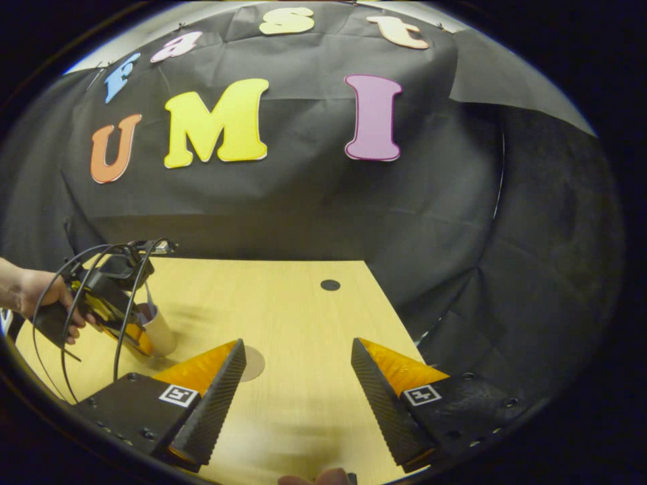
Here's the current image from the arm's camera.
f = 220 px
Estimate the distance between the camera and the point at (x=158, y=312).
26.5 centimeters

Estimate the distance between the camera and the point at (x=319, y=269).
65.7 centimeters

Estimate the distance between the camera and the point at (x=418, y=300).
75.6 centimeters

Estimate the distance between the camera and the point at (x=189, y=159).
49.4 centimeters

Estimate the distance between the camera and the point at (x=211, y=346).
32.0 centimeters

Estimate the distance between the camera and the point at (x=443, y=329).
76.2 centimeters

